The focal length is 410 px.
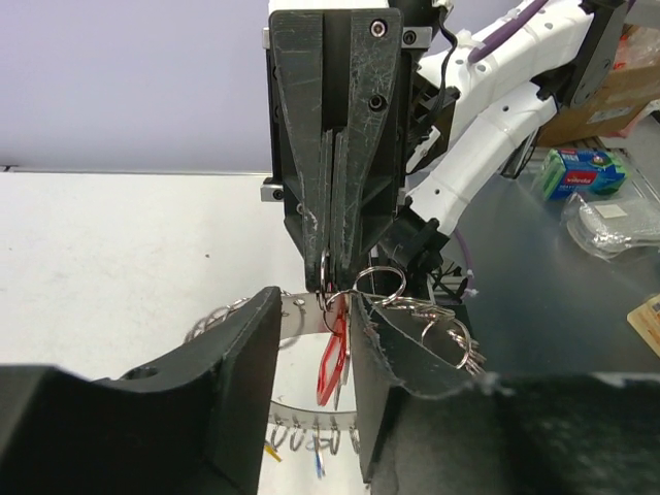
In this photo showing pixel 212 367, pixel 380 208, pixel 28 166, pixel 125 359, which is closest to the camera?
pixel 212 367

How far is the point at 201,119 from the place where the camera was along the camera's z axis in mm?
735

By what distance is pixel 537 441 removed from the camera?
31 millimetres

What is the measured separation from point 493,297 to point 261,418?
570mm

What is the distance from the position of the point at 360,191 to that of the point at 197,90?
0.63 meters

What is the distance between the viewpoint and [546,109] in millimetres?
430

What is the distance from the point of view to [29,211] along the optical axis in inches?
27.13

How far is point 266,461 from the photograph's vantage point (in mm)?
466

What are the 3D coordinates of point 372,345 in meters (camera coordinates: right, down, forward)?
(0.010, 0.021, 0.093)

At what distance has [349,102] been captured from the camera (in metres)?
0.18

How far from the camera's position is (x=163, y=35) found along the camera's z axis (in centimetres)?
62.2

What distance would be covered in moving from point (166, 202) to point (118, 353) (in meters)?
0.29

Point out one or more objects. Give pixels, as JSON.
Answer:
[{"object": "red tag", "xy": [332, 363]}]

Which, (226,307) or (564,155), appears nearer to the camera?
(226,307)

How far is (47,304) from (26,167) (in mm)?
378

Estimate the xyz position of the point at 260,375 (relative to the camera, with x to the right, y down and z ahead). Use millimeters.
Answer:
(-20, 36, 117)

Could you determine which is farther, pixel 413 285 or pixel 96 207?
pixel 96 207

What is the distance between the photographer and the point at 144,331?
560 millimetres
